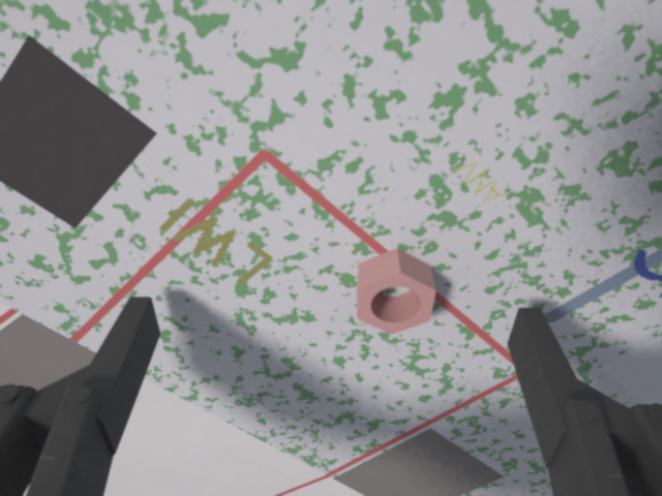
The estimated depth of the nut located at (x=397, y=306) from the camera is 5.8 inches.
Of pixel (x=653, y=50) and pixel (x=573, y=328), the more remote from the camera is pixel (x=573, y=328).
Pixel (x=162, y=307) has a depth from the camera of 6.1 inches.
Measured from the camera, pixel (x=287, y=304) is 6.0 inches away.
When pixel (x=604, y=125) and pixel (x=290, y=296) are compared by distance to the camera, the closer is pixel (x=604, y=125).
As far as I can tell, pixel (x=22, y=128) is 4.8 inches from the camera.
The distance separating the nut located at (x=397, y=306) and pixel (x=162, y=307) is roughly 2.6 inches.
